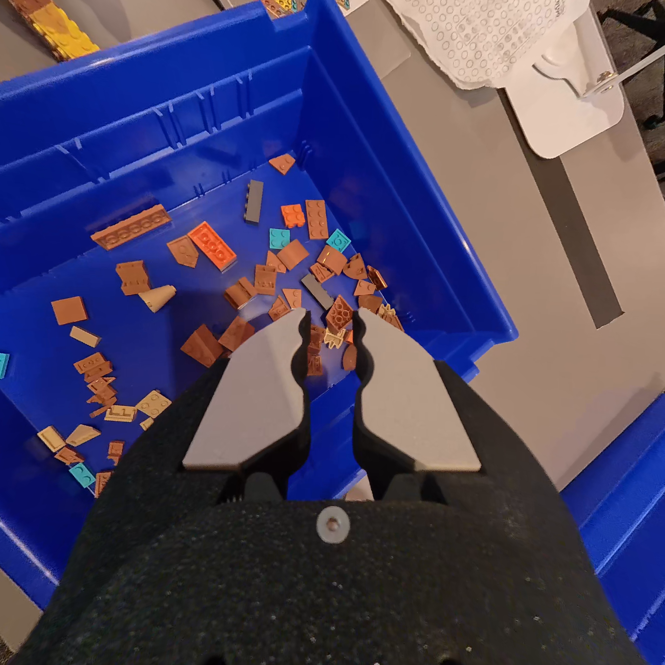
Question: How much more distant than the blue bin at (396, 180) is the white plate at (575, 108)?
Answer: 14.9 cm

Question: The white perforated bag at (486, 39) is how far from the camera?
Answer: 26.5 cm

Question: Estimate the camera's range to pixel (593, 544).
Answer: 26.1 cm

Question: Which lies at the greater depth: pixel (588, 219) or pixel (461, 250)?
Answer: pixel (588, 219)

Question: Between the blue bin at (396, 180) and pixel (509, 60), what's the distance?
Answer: 23.9 cm

